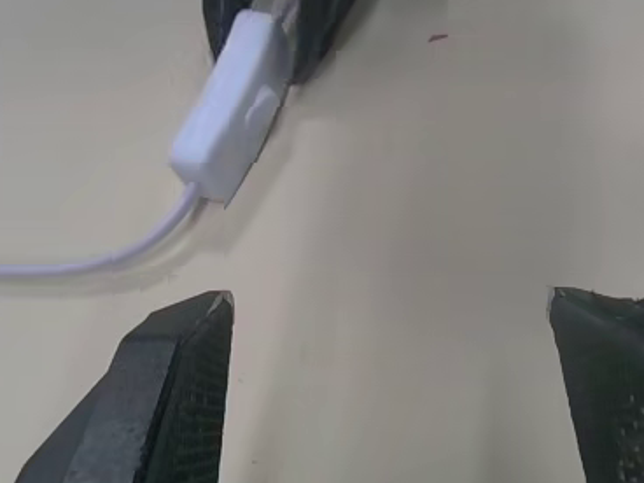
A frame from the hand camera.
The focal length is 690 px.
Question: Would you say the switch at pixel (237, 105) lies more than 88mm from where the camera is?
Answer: Yes.

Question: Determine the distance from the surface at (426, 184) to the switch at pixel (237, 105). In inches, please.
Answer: 2.3in.

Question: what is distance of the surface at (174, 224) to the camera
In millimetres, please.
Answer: 214mm.

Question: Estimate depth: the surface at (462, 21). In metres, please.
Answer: 0.226m.

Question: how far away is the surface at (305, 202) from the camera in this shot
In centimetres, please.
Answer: 20.6cm.

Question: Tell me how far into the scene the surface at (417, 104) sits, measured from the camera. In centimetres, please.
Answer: 21.4cm.

